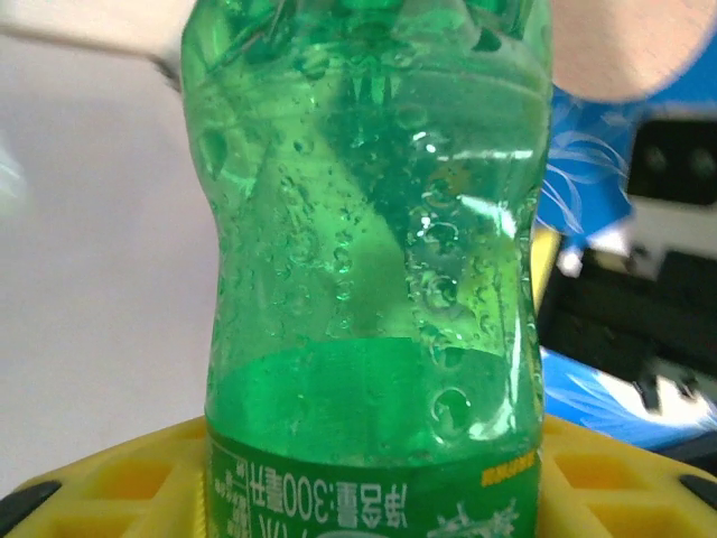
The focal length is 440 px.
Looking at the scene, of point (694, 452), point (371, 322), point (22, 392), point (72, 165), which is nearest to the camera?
point (371, 322)

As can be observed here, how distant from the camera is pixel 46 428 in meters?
0.338

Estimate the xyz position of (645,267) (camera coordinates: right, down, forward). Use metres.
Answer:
(0.138, -0.001, 0.211)

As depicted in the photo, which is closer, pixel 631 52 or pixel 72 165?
pixel 72 165

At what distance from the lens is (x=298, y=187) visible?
63mm

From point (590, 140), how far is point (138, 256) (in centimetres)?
57.7

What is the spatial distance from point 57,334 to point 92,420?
0.269 ft

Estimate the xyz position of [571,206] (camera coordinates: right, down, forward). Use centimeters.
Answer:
(29.2, -8.5, 60.3)

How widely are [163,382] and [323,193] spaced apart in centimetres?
43.4

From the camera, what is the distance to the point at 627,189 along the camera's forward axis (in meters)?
0.211

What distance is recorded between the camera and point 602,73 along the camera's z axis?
58.0 centimetres

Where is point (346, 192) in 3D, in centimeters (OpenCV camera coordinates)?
(-0.2, -1.1, 6.1)

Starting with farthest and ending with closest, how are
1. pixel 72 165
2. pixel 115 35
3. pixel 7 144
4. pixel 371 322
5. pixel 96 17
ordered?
pixel 115 35 > pixel 96 17 > pixel 72 165 > pixel 7 144 > pixel 371 322

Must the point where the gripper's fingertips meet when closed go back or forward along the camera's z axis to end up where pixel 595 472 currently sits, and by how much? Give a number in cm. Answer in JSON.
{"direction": "back", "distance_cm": 2.3}

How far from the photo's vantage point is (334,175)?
6.2 cm

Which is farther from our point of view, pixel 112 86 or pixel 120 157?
pixel 112 86

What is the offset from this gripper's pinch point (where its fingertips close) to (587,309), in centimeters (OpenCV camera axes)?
(11.6, -1.4, 13.1)

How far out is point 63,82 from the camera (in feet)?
1.788

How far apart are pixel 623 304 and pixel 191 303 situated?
0.441m

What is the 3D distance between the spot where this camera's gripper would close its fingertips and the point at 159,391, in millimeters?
393

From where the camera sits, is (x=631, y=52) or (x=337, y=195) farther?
(x=631, y=52)

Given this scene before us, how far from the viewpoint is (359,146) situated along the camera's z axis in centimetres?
6.2

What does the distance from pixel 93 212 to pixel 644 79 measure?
2.280ft

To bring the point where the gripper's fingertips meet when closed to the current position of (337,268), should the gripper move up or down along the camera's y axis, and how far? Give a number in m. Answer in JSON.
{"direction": "up", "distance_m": 0.035}

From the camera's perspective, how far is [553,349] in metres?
0.233

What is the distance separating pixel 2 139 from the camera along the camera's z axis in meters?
0.441

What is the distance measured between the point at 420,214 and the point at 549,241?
0.173 metres
